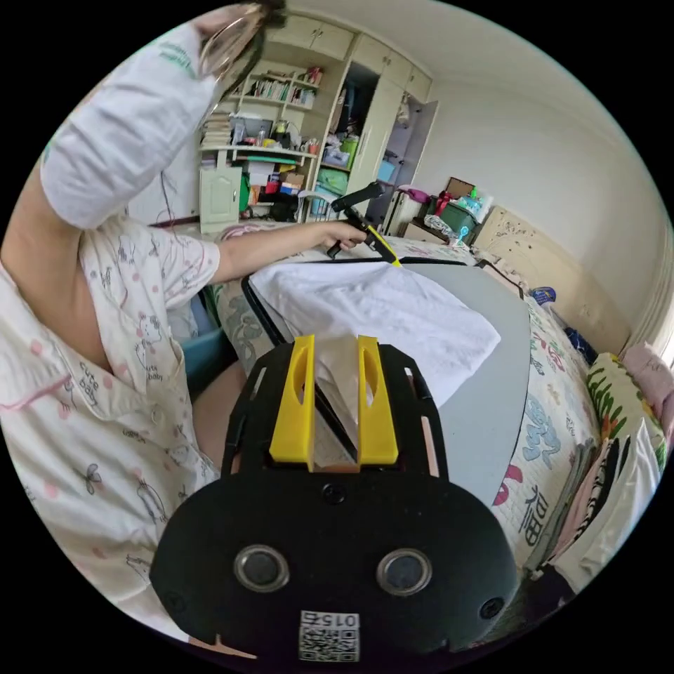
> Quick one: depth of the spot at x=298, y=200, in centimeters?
roughly 215 cm
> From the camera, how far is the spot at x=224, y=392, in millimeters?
roughly 484 mm
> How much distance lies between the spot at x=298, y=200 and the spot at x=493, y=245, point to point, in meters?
roughly 2.64 m
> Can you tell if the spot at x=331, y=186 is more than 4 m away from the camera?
no
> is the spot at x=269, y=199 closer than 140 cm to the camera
no
